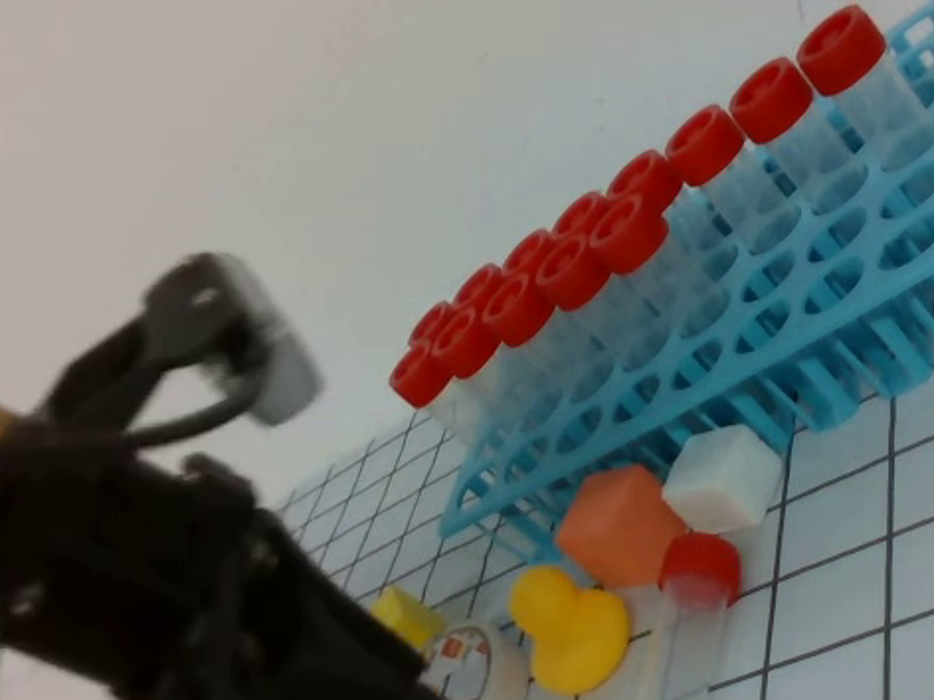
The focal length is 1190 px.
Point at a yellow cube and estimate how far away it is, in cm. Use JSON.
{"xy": [408, 615], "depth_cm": 54.2}
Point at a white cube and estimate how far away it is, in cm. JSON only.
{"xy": [721, 481], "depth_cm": 42.8}
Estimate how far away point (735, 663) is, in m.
0.400
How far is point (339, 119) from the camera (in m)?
0.651
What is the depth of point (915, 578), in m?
0.367
